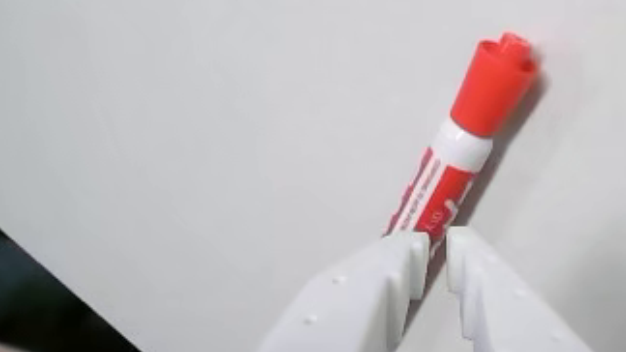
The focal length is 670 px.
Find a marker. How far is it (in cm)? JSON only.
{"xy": [501, 70], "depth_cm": 17.0}
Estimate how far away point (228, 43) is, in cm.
23.9
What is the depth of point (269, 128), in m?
0.240
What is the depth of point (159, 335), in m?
0.298
